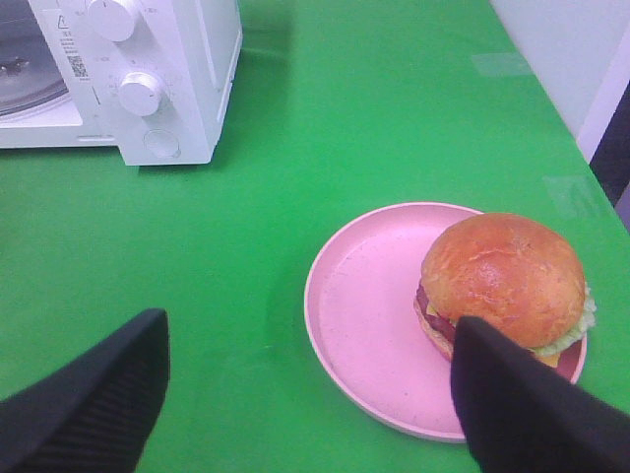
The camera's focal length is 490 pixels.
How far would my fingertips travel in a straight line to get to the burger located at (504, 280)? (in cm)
My estimate: 20.1 cm.

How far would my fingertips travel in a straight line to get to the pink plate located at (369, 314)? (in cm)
My estimate: 28.0 cm.

